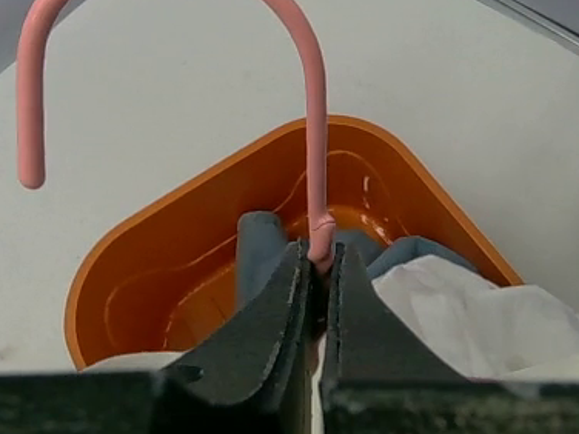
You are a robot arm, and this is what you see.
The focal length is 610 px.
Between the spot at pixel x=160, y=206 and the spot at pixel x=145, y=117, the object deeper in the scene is the spot at pixel x=145, y=117.
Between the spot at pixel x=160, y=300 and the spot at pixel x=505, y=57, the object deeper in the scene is the spot at pixel x=505, y=57.
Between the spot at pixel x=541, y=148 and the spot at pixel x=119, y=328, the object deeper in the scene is the spot at pixel x=541, y=148.
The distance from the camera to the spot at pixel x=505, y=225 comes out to 0.60 metres.
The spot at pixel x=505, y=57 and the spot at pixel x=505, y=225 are 0.21 metres apart.
